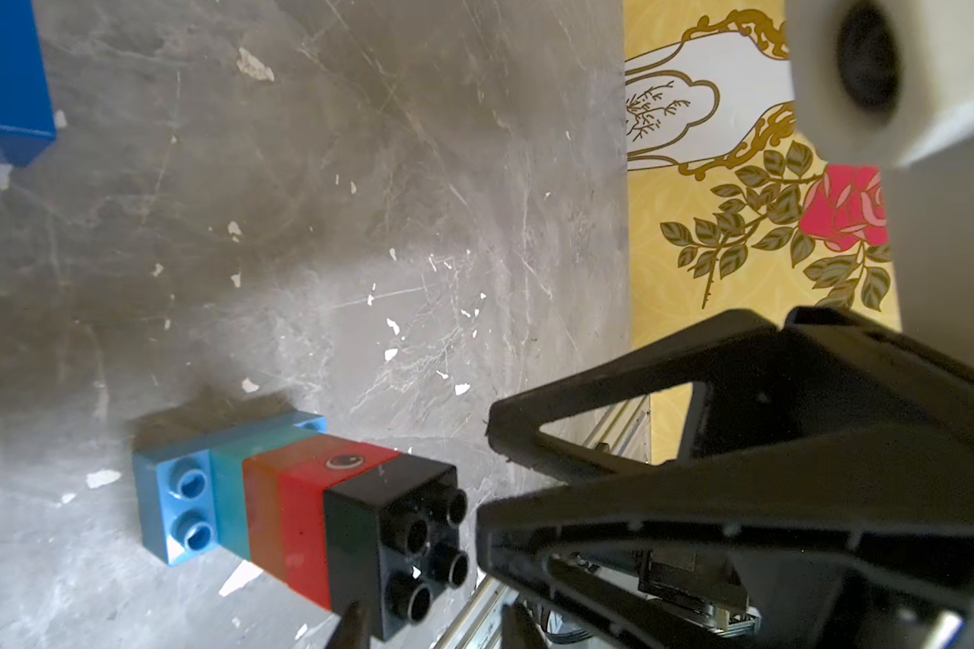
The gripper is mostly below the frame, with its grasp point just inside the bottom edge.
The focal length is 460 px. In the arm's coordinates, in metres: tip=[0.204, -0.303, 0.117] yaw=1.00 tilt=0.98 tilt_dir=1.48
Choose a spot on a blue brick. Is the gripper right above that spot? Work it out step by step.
Blue brick: pixel (178, 497)
Where the gripper would land: (315, 573)
Offset right in the image: about -0.011 m
Offset up in the image: about 0.012 m
Image right, in the arm's axes = (cos(yaw), sin(yaw)) = (cos(1.00), sin(1.00)) = (0.540, 0.841)
Image up, in the arm's axes = (-sin(yaw), cos(yaw)) = (-0.841, 0.540)
Move = offset right * image right + offset up * image up = -0.011 * (0.540, 0.841) + 0.012 * (-0.841, 0.540) = (-0.016, -0.003) m
Goal = tip + move = (0.204, -0.303) + (-0.016, -0.003) = (0.188, -0.306) m
Length of the move = sqrt((-0.016)^2 + (-0.003)^2) = 0.016 m
Lined up (within 0.02 m)? 0.016 < 0.02, so yes
